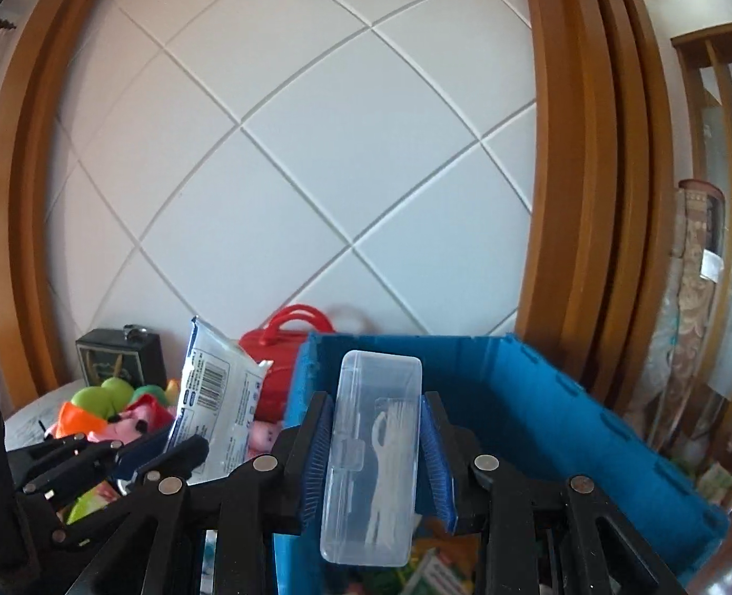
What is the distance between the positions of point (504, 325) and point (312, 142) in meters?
0.69

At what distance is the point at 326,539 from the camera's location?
3.48 inches

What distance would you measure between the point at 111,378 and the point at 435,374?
818 mm

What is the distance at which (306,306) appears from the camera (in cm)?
73.0

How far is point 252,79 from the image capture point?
2.125ft

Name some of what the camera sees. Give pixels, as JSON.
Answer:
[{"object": "clear floss-pick box", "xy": [376, 452]}]

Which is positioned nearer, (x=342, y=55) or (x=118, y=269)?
(x=342, y=55)

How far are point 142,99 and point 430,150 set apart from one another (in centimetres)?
81.6

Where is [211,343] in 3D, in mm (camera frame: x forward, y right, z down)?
(182, -95, 27)

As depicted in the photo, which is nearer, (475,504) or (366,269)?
(475,504)

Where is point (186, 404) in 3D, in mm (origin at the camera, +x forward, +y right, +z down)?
(157, -102, 59)

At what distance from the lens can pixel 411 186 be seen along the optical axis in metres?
0.74

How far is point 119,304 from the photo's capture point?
30.17 inches

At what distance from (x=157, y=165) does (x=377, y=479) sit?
0.91m

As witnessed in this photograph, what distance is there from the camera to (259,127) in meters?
0.68

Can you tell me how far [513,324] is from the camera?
838mm

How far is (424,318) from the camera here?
2.693ft
